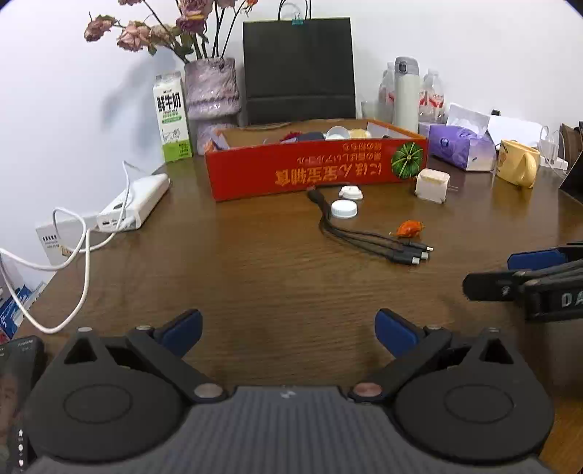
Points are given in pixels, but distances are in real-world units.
Between the point at <70, 235> and the point at <281, 129>, the distance is 0.908 m.
The difference in camera distance, the point at <163, 162> minus the point at <349, 308>, is 0.534 m.
The scene depth at the point at <70, 235> is 0.807 m.
In the depth comparison of the point at <281, 129> and the point at <284, 158>, the closer one is the point at <284, 158>.
